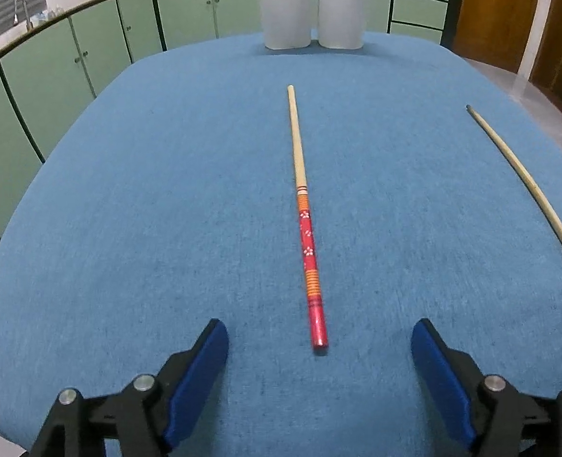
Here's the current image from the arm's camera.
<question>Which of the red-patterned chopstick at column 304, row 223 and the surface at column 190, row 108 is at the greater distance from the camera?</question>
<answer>The surface at column 190, row 108</answer>
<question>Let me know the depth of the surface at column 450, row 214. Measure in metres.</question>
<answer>0.149 m</answer>
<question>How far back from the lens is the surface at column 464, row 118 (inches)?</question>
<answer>8.7 in</answer>
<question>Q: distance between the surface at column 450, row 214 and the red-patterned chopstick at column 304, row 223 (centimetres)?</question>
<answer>8.5 cm</answer>
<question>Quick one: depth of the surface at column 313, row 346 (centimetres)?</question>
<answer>11.1 cm</answer>
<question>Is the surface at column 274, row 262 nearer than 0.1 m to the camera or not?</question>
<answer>No</answer>
